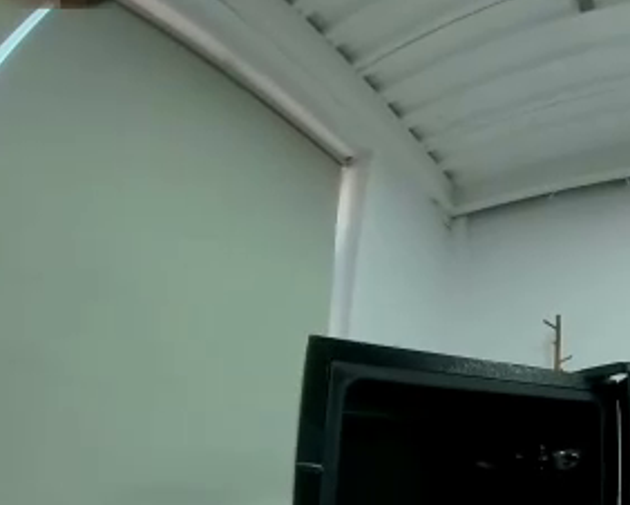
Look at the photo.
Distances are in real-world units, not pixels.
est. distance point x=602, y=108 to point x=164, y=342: 2.72 m.
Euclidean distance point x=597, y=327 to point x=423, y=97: 1.86 m.
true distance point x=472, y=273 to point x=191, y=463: 2.25 m.
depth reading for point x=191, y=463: 1.12 m.
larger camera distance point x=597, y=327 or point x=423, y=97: Point x=423, y=97.
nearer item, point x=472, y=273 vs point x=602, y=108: Point x=602, y=108.
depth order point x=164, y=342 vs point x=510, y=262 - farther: Point x=510, y=262.
